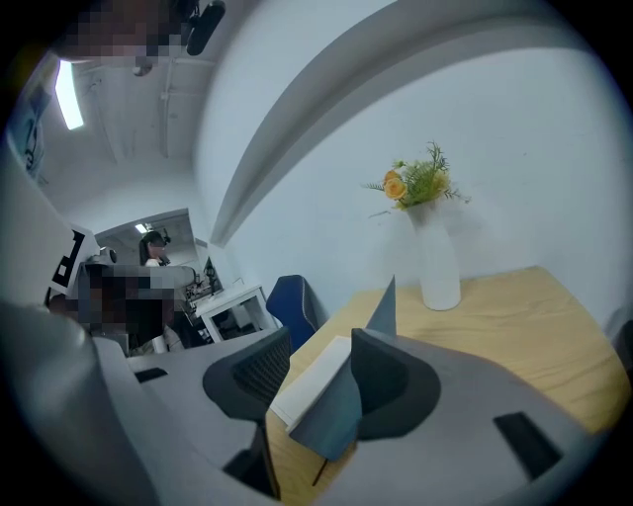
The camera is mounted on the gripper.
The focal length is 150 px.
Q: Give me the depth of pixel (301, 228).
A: Approximately 0.705 m.
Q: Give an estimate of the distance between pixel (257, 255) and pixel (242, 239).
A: Approximately 0.280 m.
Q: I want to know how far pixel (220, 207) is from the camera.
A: Approximately 1.015 m.
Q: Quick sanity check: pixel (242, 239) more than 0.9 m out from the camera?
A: Yep.
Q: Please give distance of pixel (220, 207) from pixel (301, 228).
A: Approximately 0.794 m.
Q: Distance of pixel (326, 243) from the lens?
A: Approximately 0.625 m.
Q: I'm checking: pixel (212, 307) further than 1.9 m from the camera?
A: Nope.
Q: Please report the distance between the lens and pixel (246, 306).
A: Approximately 1.778 m.
